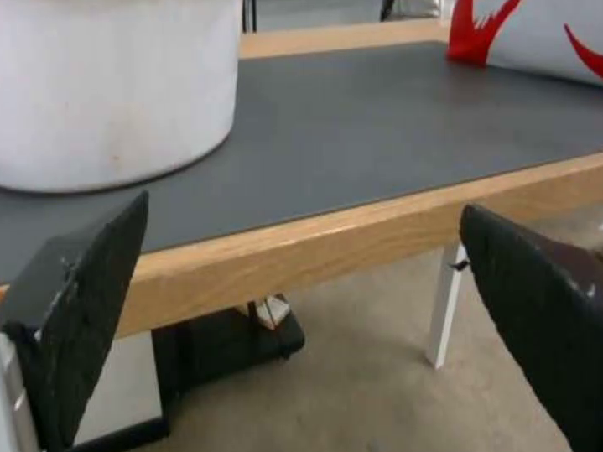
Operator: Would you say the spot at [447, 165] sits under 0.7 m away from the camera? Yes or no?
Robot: yes
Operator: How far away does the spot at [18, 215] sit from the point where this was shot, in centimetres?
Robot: 22.6 cm
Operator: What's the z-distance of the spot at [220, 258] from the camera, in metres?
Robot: 0.209 m
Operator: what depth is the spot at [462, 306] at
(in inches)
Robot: 58.7 in
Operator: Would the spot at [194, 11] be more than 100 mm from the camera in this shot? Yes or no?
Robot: yes
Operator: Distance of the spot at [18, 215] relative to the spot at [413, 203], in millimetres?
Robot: 235 mm
